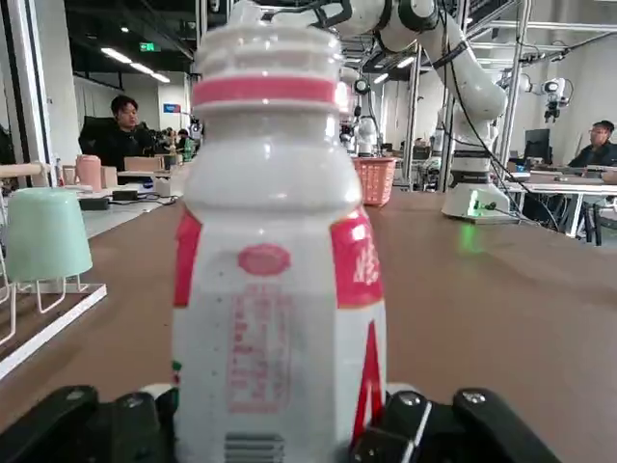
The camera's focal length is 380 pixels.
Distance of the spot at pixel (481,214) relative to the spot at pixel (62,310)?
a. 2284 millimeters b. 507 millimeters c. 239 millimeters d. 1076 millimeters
d. 1076 millimeters

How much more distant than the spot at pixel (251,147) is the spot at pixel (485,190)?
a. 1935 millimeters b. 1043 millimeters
b. 1043 millimeters

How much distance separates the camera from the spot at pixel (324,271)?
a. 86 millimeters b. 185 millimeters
a. 86 millimeters

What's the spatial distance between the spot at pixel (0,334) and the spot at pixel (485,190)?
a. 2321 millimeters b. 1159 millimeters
b. 1159 millimeters

